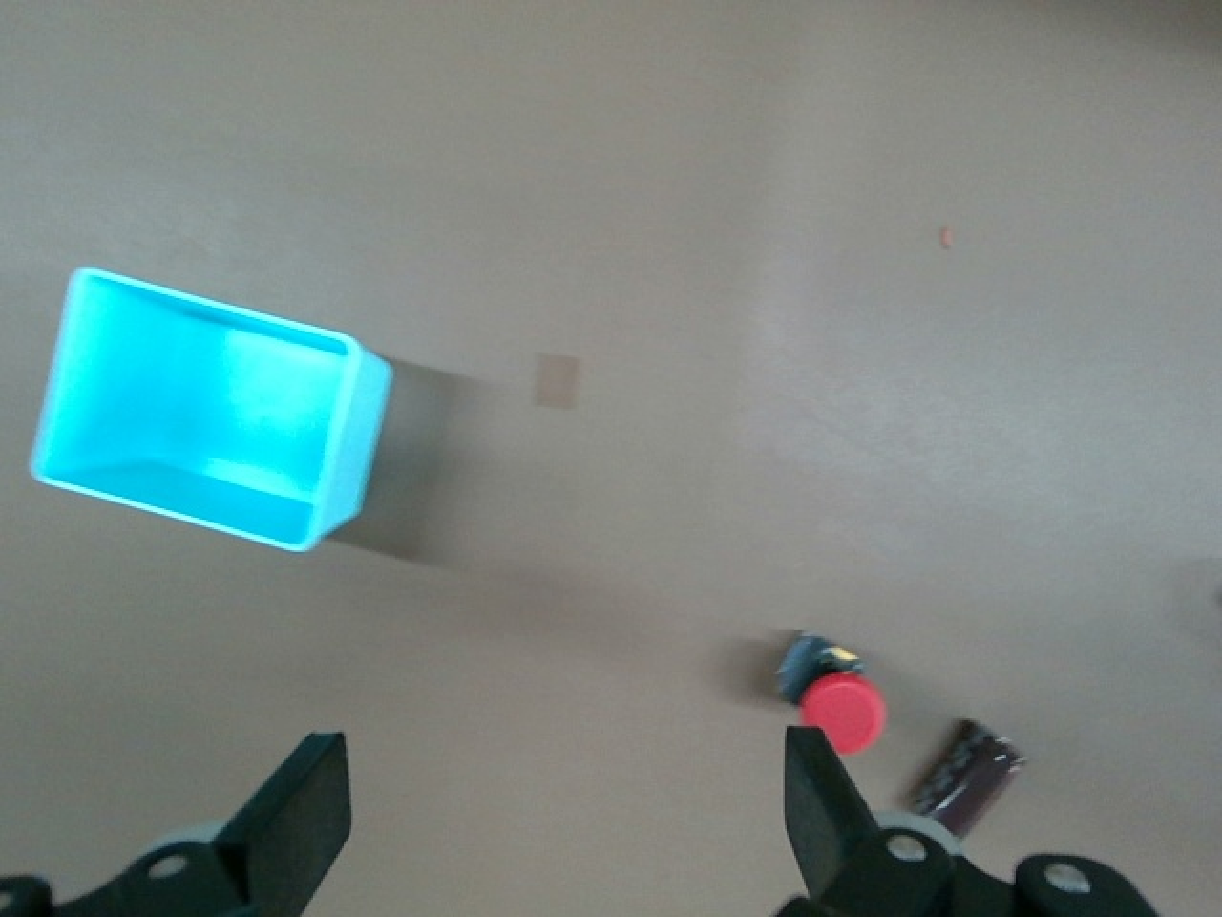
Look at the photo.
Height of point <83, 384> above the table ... 5.7 cm
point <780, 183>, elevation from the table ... 0.0 cm
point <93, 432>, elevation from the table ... 4.6 cm
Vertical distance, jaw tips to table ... 25.9 cm
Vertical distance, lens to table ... 41.9 cm
